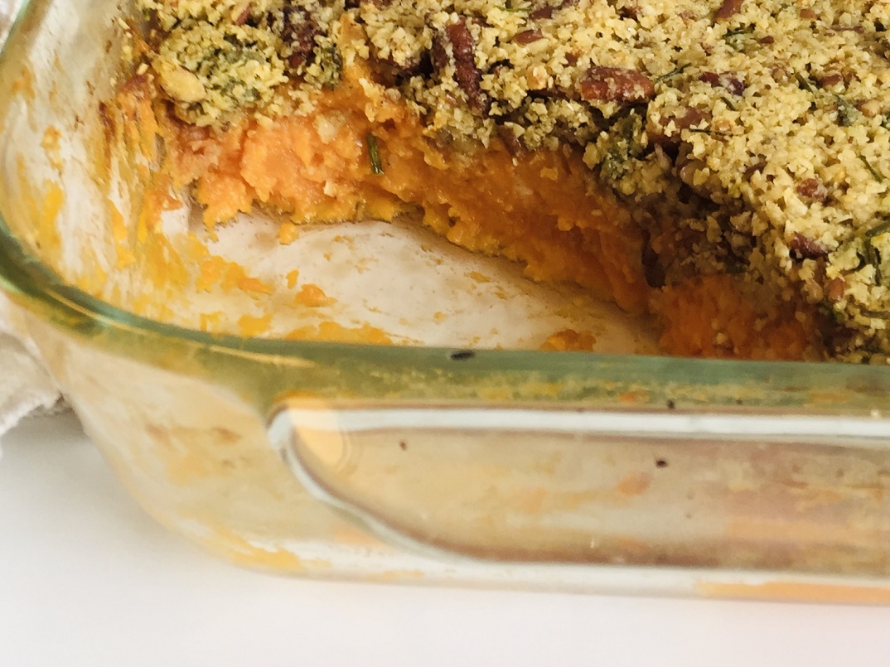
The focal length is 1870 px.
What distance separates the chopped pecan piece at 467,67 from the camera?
Around 11.6 inches.

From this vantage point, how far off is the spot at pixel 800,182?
10.7 inches, roughly.

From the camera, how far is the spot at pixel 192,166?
I'd say 12.1 inches.

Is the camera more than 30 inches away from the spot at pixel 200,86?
No

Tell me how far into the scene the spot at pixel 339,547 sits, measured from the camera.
That's 9.9 inches.

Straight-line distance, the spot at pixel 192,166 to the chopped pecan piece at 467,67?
Close to 2.0 inches.

